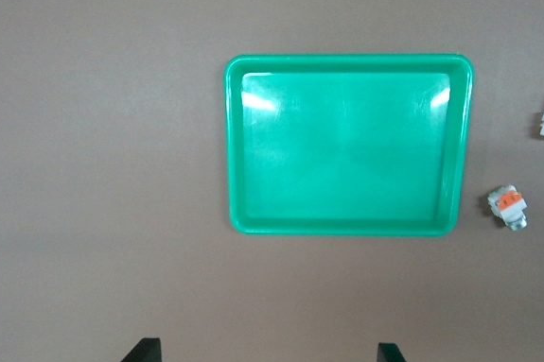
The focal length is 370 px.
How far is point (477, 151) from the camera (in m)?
0.536
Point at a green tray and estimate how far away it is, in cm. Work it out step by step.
Position in the image: (347, 145)
Edge pixels: (228, 145), (465, 145)
Span in pixels = 465 - 228 = 237 px
Physical span ≈ 33.4 cm
Depth = focal length * physical span / span in pixels = 370 * 33.4 / 237 = 52.1 cm
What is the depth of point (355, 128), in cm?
53.1
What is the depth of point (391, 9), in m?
0.489
